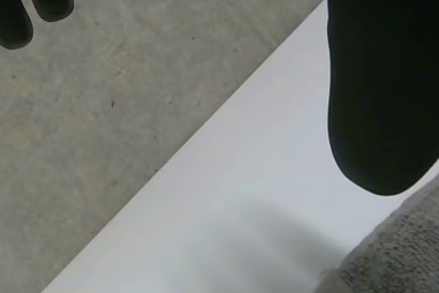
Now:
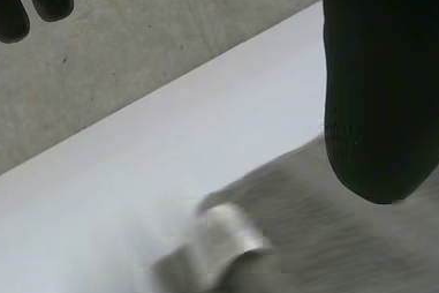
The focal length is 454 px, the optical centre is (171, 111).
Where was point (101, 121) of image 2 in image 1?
[173, 159]
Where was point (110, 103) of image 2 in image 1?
[175, 136]
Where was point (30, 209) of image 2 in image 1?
[133, 291]
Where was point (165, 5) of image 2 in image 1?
[203, 9]
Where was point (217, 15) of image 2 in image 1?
[263, 3]
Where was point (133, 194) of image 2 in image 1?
[260, 246]
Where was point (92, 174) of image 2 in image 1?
[192, 229]
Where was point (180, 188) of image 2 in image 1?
[324, 225]
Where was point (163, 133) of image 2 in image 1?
[257, 155]
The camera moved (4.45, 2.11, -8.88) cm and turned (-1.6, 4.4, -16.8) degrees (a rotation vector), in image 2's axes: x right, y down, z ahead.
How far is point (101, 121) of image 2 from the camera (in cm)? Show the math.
Same point in image 1: (173, 159)
Lens distortion: small
Without the rotation = (173, 159) rotated by (1.6, -4.4, 16.8) degrees = (126, 140)
Parallax in x = 126 − 101 = 25 px
Pixels from centre = 126 − 171 = -45 px
Depth = (focal length × move right − pixels from centre × move ahead) / parallax = (454 × 4.45 − (-45) × (-8.88)) / 25 = (2020.3 − 399.6) / 25 = 1620.7 / 25 = 64.8 cm
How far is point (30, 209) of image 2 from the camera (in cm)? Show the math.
Same point in image 1: (133, 291)
Lens distortion: small
Without the rotation = (133, 291) rotated by (1.6, -4.4, 16.8) degrees = (50, 255)
Parallax in y = 255 − 209 = 46 px
Pixels from centre = 255 − 111 = 144 px
Depth = (focal length × move down − pixels from centre × move ahead) / parallax = (454 × 2.11 − 144 × (-8.88)) / 46 = (957.94 − (-1278.72)) / 46 = 2236.66 / 46 = 48.6 cm
